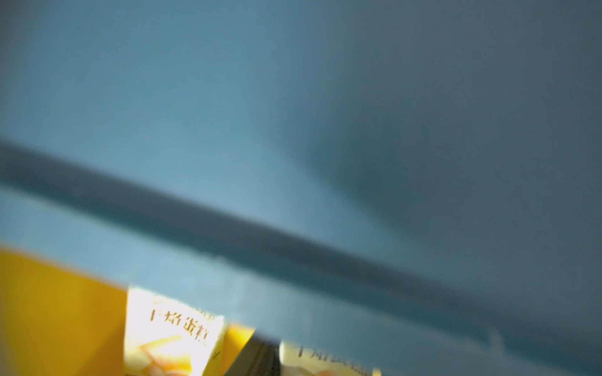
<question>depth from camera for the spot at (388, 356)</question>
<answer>36 mm</answer>
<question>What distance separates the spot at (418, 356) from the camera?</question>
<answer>35 mm</answer>
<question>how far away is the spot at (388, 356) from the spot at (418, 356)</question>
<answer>5 mm</answer>
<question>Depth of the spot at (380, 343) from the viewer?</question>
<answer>36 mm</answer>
